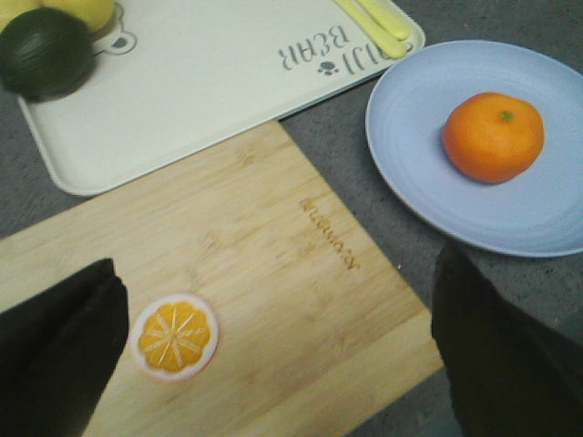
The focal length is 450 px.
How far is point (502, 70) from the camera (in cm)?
42.6
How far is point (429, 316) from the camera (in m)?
0.31
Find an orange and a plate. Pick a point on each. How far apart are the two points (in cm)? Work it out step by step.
Orange: at (493, 137), depth: about 33.0 cm
Plate: at (526, 216), depth: about 36.1 cm
Offset in the image plane: about 7.2 cm
Depth offset = 36.1 - 33.0 = 3.1 cm
Straight-line distance = sqrt(offset in the image plane^2 + depth offset^2) = sqrt(7.2^2 + 3.1^2) = 7.8 cm
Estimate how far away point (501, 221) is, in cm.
35.8
